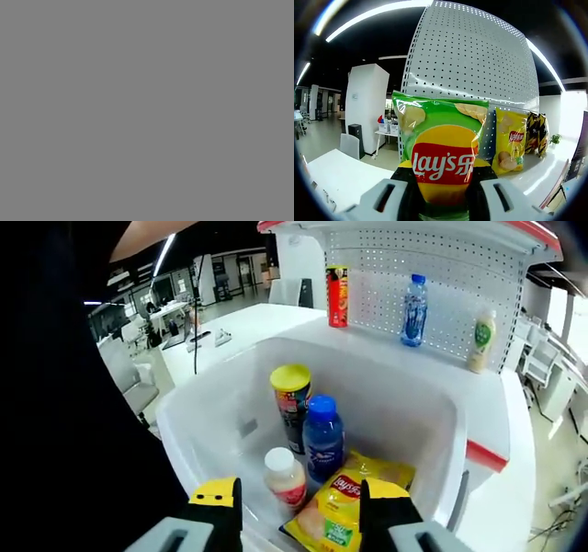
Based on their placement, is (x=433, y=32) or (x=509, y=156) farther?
(x=433, y=32)

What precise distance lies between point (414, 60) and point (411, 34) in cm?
230.1

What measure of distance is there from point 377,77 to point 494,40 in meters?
2.938

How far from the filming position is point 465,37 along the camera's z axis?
0.293 metres

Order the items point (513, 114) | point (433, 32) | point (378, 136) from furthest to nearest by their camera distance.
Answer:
point (378, 136), point (433, 32), point (513, 114)

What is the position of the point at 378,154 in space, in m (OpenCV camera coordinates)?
(-1.896, 1.213, 2.125)

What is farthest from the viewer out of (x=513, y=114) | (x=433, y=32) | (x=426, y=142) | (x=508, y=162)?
(x=433, y=32)

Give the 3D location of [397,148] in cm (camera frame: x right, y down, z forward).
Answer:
(-155.9, 124.3, 281.8)

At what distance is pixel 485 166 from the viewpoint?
0.077 meters

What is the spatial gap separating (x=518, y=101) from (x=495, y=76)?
0.163m

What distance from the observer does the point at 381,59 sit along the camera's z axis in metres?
2.102

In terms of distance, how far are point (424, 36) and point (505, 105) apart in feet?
1.322

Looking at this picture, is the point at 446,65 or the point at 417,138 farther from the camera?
the point at 446,65

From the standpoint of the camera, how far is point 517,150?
0.197 metres

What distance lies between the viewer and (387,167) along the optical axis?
1659 millimetres

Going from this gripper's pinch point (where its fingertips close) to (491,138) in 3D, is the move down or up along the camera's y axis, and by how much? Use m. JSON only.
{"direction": "down", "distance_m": 0.048}

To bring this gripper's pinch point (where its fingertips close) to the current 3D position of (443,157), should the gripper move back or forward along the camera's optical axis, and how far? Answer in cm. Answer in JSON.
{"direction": "back", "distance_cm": 6.4}

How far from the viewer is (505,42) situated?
32.0 centimetres

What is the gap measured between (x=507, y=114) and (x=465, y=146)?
0.239m

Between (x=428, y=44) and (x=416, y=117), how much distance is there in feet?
1.028

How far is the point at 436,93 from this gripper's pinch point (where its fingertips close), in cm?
19.3

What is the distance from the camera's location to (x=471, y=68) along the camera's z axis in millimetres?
301

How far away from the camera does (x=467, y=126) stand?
2.88 inches

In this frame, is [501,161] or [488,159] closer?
[501,161]

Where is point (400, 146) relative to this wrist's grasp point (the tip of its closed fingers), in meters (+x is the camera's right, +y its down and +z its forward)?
(-0.139, 0.063, 0.156)

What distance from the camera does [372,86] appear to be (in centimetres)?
202.2

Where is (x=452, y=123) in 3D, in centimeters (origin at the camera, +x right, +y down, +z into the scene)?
(0.6, 0.8, 7.2)
